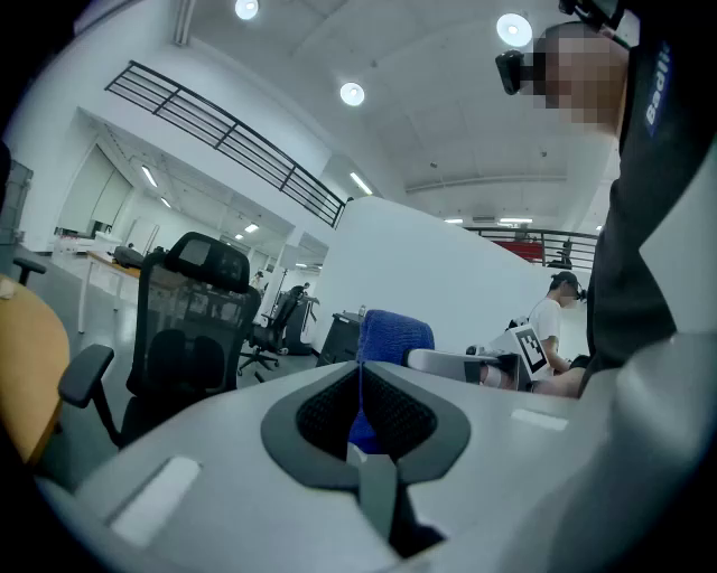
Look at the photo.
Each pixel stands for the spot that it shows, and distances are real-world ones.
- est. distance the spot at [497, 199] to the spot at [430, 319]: 549 centimetres.
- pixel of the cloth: [394, 335]
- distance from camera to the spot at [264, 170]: 273 centimetres.
